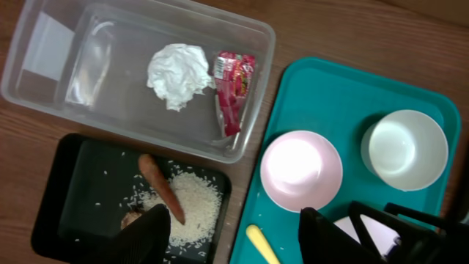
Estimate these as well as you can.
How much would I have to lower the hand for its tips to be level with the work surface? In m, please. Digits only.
0.302

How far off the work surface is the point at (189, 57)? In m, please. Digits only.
0.053

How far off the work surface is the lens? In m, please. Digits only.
0.399

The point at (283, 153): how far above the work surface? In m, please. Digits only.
0.017

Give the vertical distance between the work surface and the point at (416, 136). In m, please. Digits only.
0.023

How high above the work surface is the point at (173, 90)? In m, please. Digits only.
0.045

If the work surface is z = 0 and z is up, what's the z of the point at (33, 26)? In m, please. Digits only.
0.092

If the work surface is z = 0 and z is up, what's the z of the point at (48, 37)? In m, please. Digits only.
0.068

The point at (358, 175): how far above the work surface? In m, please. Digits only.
0.000

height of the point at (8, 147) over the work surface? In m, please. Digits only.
0.000

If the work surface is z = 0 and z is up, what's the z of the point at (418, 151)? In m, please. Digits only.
0.019

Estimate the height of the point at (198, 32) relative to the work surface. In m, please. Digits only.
0.018

